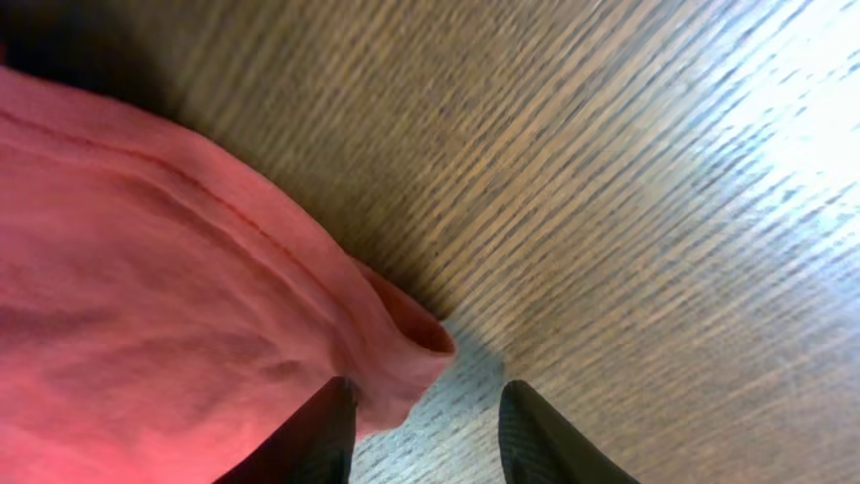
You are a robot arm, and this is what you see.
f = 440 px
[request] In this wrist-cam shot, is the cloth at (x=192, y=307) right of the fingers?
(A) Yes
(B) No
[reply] (B) No
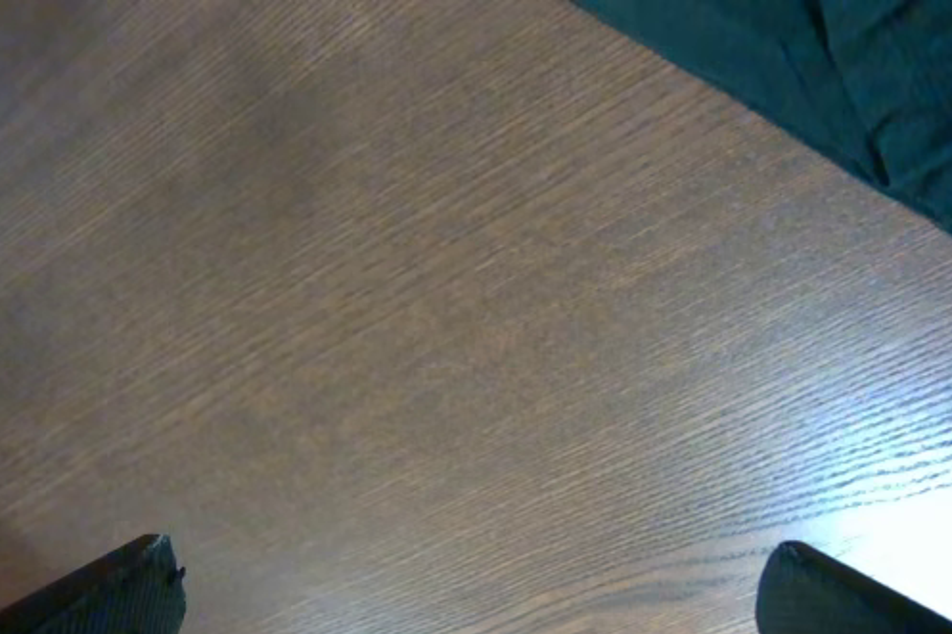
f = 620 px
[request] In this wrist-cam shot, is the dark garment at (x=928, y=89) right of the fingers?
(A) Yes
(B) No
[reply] (A) Yes
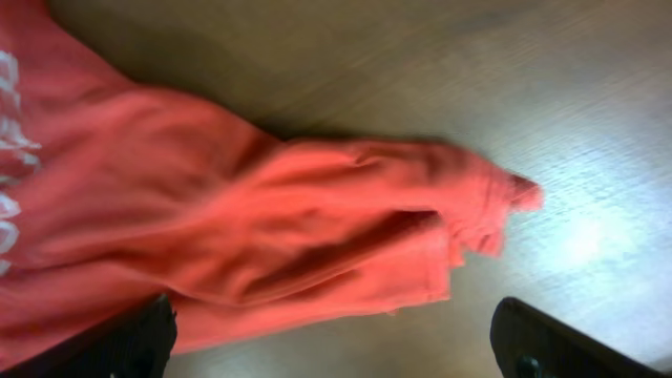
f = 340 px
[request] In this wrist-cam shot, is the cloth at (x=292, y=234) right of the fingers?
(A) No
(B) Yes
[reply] (A) No
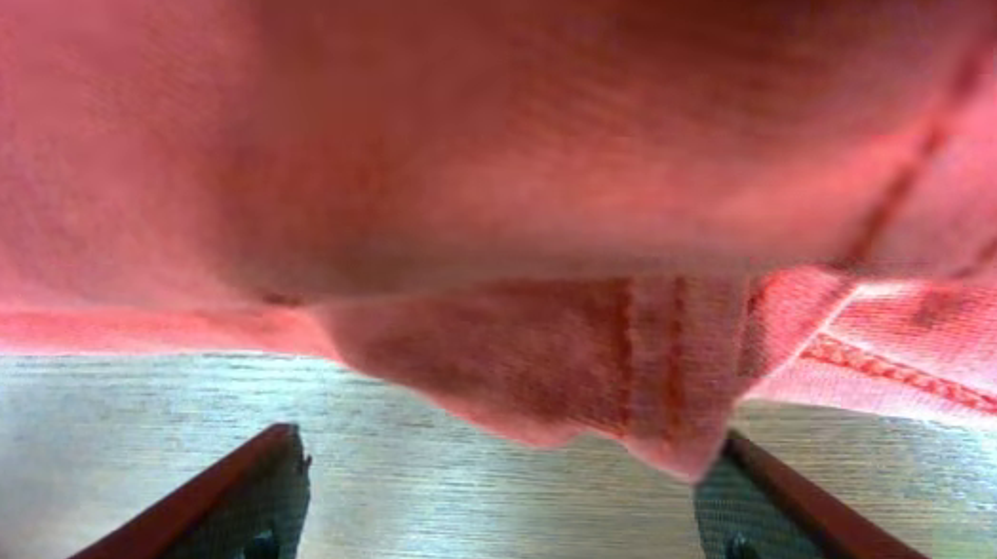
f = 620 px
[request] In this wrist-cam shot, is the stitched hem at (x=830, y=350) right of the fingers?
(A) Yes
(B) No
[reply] (A) Yes
